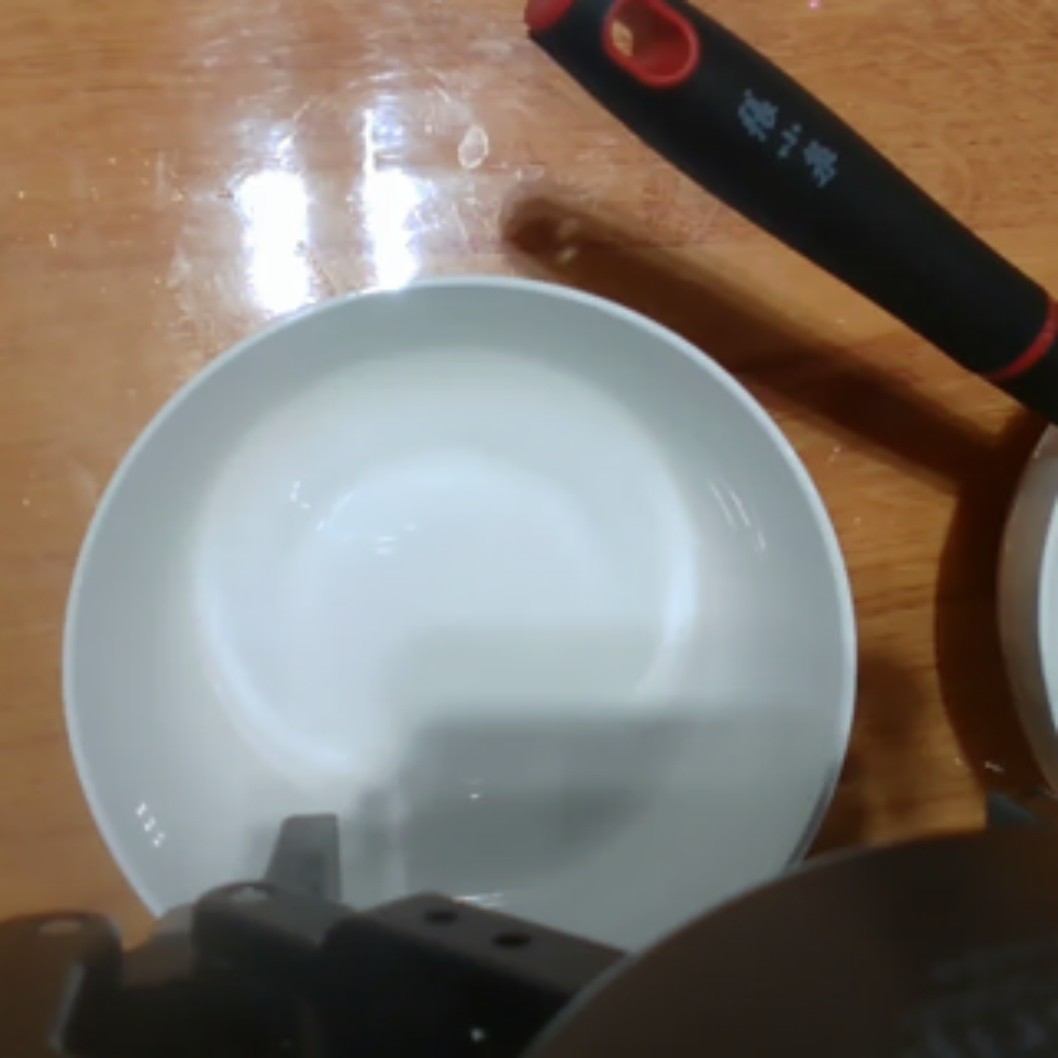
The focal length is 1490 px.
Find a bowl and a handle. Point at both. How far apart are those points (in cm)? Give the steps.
Bowl: at (456, 614), depth ≈ 41.8 cm
Handle: at (720, 113), depth ≈ 27.7 cm
Difference across the image ≈ 11.5 cm
Depth difference = 41.8 - 27.7 = 14.1 cm
Straight-line distance = sqrt(difference across the image^2 + depth difference^2) = sqrt(11.5^2 + 14.1^2) = 18.2 cm
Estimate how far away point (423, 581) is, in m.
0.417
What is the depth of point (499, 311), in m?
0.361
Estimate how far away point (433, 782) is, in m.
0.418
